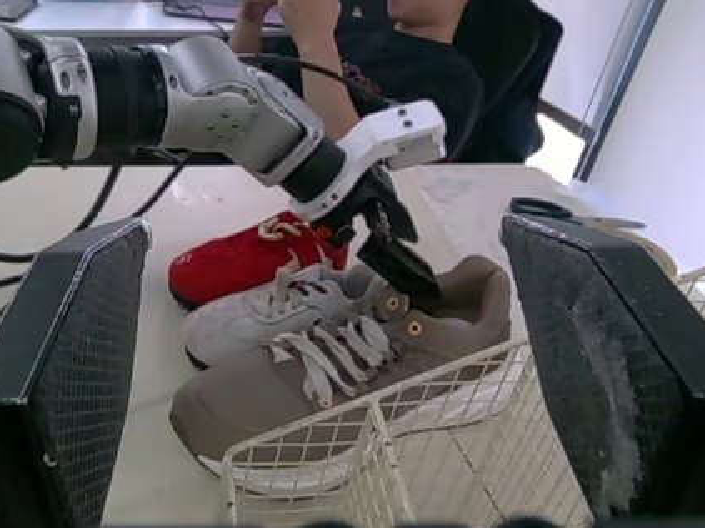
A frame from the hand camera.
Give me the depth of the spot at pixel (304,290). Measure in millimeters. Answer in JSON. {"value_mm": 505}
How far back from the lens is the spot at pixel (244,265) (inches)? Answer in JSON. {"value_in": 21.2}
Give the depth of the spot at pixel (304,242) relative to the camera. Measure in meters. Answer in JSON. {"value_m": 0.547}
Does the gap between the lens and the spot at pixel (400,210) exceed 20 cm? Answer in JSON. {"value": true}
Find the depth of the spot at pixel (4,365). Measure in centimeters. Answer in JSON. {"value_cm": 6.1}
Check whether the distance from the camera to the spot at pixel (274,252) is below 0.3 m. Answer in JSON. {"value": false}
